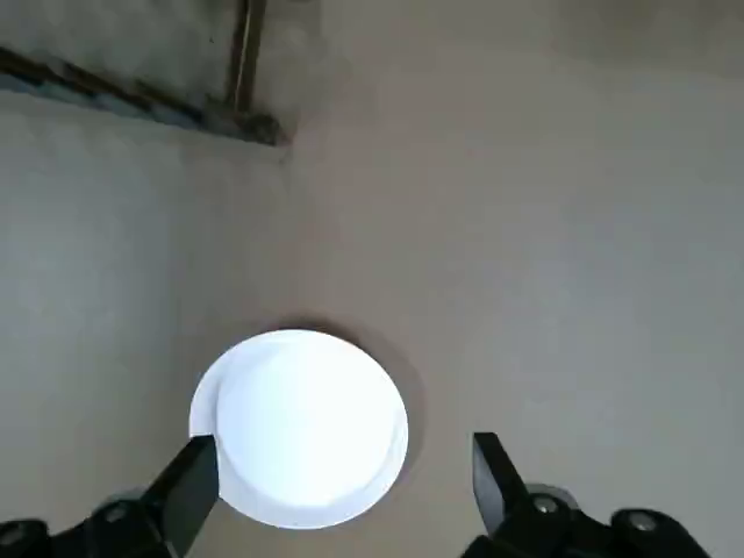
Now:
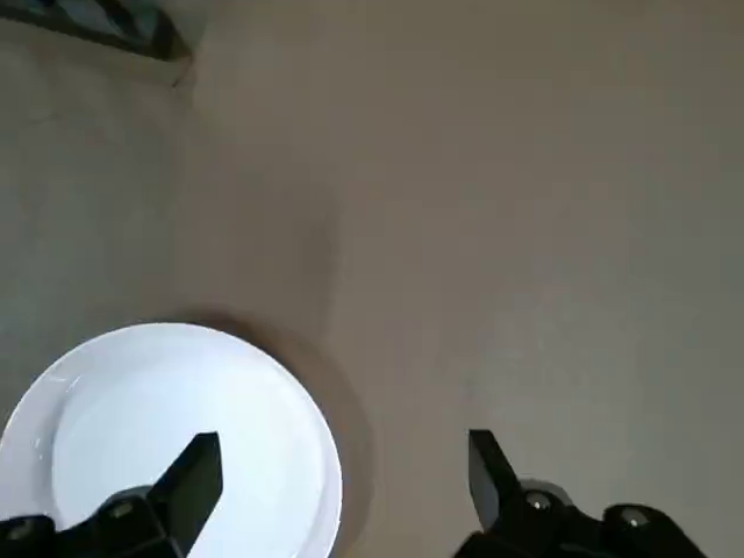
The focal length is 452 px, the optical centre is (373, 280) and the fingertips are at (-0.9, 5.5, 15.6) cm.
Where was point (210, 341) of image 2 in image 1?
[316, 340]
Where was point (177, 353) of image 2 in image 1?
[293, 349]
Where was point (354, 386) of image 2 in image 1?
[415, 364]
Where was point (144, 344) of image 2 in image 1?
[271, 345]
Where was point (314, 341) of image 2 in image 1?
[387, 335]
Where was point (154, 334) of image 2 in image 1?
[277, 338]
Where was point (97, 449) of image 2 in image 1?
[243, 415]
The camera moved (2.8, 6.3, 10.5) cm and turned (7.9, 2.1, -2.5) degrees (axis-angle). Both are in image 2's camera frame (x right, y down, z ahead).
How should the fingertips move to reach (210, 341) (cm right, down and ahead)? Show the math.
Match in image 1: (316, 340)
Lens distortion: small
Without the rotation = (316, 340) rotated by (-7.9, -2.1, 2.5) degrees = (293, 402)
Disparity in x = 293 - 210 = 83 px
Pixels from centre = 293 - 373 = -80 px
Depth = (focal length * move right - pixels from centre * move ahead) / disparity = (452 * 2.8 - (-80) * 10.5) / 83 = (1265.6 - (-840)) / 83 = 2105.6 / 83 = 25.4 cm
Right of the camera = (x - centre x) * depth / focal length = (210 - 373) * 25.4 / 452 = -9.2 cm
Down from the camera = (y - centre y) * depth / focal length = (341 - 280) * 25.4 / 452 = 3.4 cm
Offset = (right, down, depth) - fingertips = (-9.2, 3.4, 25.4) - (-0.9, 5.5, 15.6) = (-8.3, -2.1, 9.8) cm
Between the fingers? no
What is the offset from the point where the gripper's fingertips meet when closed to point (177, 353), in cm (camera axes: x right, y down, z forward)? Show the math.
Match in image 1: (293, 349)
Lens distortion: small
Without the rotation = (293, 349) rotated by (-7.9, -2.1, 2.5) degrees = (269, 411)
Disparity in x = 269 - 177 = 92 px
Pixels from centre = 269 - 373 = -104 px
Depth = (focal length * move right - pixels from centre * move ahead) / disparity = (452 * 2.8 - (-104) * 10.5) / 92 = (1265.6 - (-1092)) / 92 = 2357.6 / 92 = 25.6 cm
Right of the camera = (x - centre x) * depth / focal length = (177 - 373) * 25.6 / 452 = -11.1 cm
Down from the camera = (y - centre y) * depth / focal length = (353 - 280) * 25.6 / 452 = 4.1 cm
Offset = (right, down, depth) - fingertips = (-11.1, 4.1, 25.6) - (-0.9, 5.5, 15.6) = (-10.2, -1.4, 10.0) cm
Between the fingers? no
